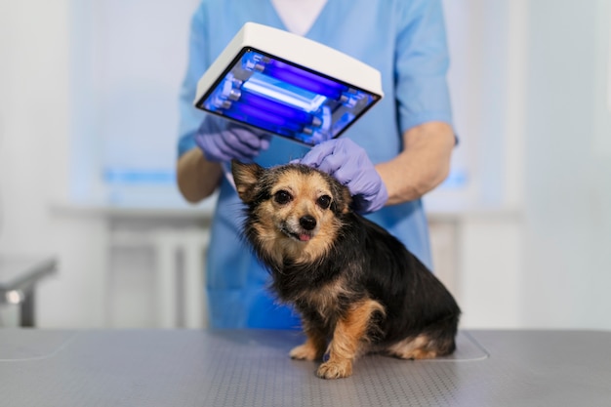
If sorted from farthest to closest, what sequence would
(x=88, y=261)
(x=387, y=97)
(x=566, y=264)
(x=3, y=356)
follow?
(x=88, y=261) > (x=566, y=264) > (x=387, y=97) > (x=3, y=356)

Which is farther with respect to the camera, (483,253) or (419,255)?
(483,253)

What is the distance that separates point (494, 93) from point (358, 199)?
1.66m

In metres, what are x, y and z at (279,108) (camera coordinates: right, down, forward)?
(-0.04, -0.16, 1.16)

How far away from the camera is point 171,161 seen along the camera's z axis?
265cm

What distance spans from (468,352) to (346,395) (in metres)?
0.35

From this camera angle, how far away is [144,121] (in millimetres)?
2641

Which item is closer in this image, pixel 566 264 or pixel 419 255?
pixel 419 255

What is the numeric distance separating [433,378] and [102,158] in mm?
1936

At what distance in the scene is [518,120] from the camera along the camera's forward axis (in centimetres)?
258

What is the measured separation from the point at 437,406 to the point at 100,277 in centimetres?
189

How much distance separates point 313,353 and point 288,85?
46cm

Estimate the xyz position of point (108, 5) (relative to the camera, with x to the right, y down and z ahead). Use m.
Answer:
(-0.74, -0.74, 2.59)

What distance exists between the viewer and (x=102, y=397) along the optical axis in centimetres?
94

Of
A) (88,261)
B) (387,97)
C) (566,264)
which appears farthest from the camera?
(88,261)

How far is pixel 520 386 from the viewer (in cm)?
99

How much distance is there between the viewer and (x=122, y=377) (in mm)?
1036

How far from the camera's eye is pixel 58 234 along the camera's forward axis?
2533 mm

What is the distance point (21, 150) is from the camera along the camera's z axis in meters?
2.49

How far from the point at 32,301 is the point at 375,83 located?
4.99 feet

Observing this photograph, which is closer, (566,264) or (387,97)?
(387,97)

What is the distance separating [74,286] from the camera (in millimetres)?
2553

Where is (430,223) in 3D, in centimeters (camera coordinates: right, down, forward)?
(48, 8, 266)
